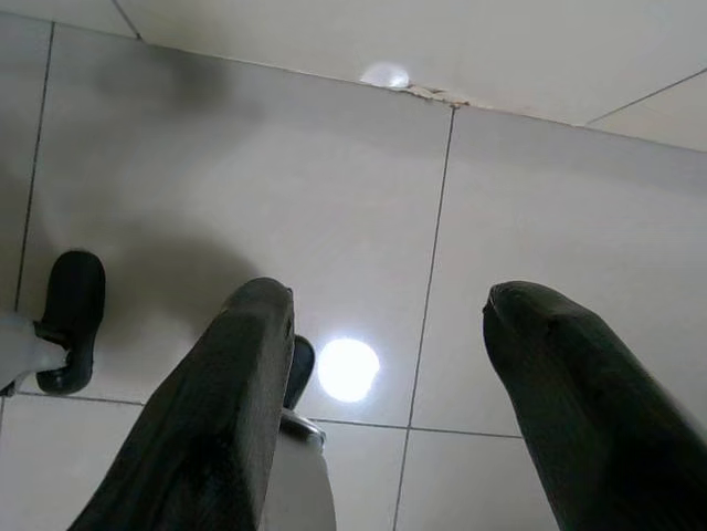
By my estimate, the spot at [228, 330] is 72 mm from the camera.
By my estimate, the spot at [270, 74] is 656 mm from the camera.
By my estimate, the spot at [24, 250] is 625 mm from the camera.
